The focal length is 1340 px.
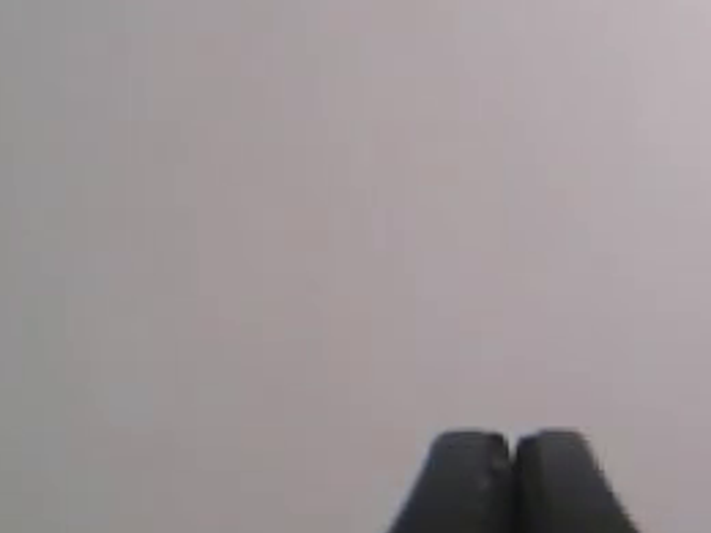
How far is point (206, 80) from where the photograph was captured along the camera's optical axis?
526 millimetres

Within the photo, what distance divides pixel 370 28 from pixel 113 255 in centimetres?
13.2

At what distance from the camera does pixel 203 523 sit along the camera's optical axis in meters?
0.533

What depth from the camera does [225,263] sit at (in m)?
0.530

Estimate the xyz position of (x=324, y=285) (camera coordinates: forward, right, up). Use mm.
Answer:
(535, -12, -7)

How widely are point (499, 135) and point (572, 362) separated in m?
0.097

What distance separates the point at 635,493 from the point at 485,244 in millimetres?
119

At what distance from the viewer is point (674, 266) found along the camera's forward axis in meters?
0.551

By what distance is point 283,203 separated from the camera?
53.2cm

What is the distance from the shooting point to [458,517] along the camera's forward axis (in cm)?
10.0

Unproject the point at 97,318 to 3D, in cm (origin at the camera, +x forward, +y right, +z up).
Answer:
(52.5, -9.6, -1.9)

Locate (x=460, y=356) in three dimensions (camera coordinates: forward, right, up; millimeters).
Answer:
(542, 42, -36)

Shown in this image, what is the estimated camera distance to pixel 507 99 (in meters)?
0.541

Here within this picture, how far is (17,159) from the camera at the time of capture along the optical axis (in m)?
0.519

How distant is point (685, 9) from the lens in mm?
549
